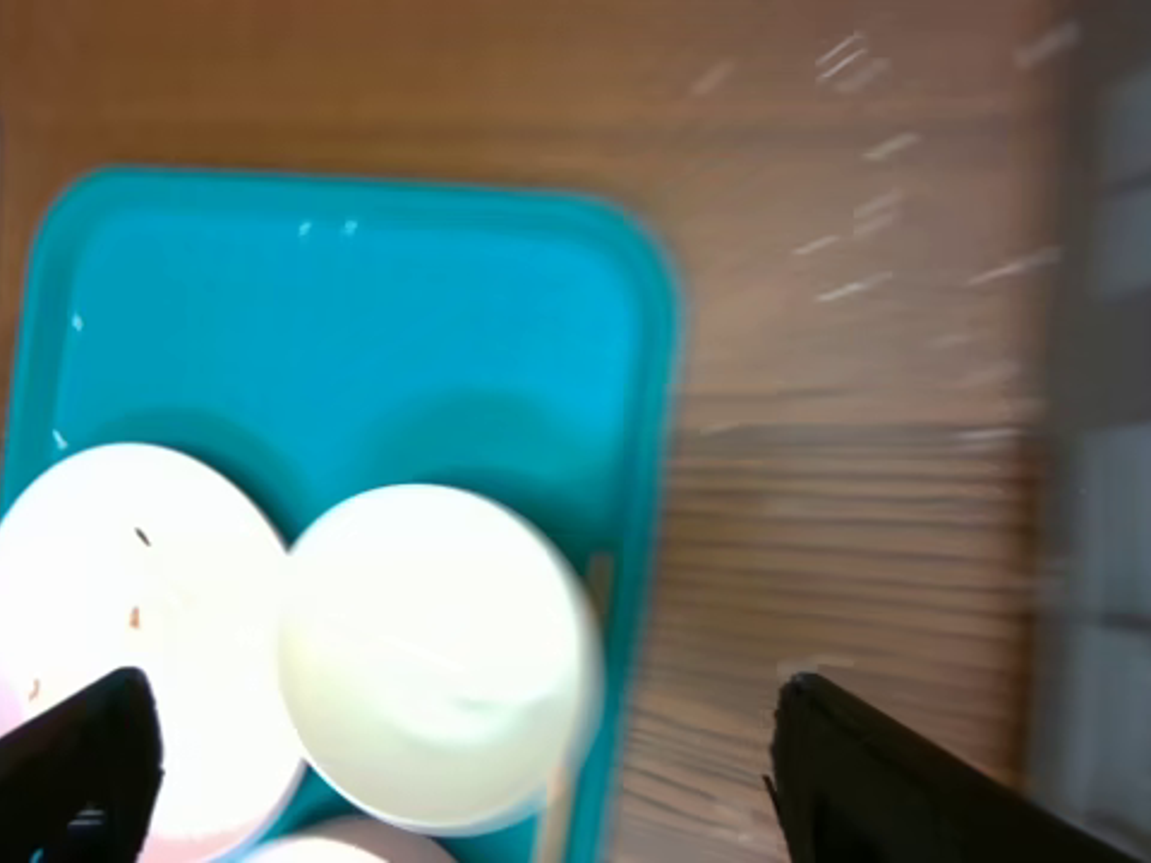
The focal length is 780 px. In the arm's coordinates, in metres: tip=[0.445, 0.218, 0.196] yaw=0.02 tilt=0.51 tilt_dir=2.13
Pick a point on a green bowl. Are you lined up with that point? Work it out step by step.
Green bowl: pixel (437, 660)
Spot straight below the gripper: (618, 523)
Error right in the image ≈ -0.065 m
Error up in the image ≈ -0.052 m
Image right, in the arm's axes = (cos(yaw), sin(yaw)) = (cos(0.02), sin(0.02)) = (1.000, 0.020)
Image up, in the arm's axes = (-sin(yaw), cos(yaw)) = (-0.020, 1.000)
Move = error right × image right + error up × image up = -0.065 × (1.000, 0.020) + (-0.052) × (-0.020, 1.000) = (-0.064, -0.053) m
New position = tip + move = (0.445, 0.218) + (-0.064, -0.053) = (0.381, 0.165) m
Length of the move = √((-0.064)² + (-0.053)²) = 0.083 m
Lined up (within 0.02 m)? 0.083 ≥ 0.02, so no
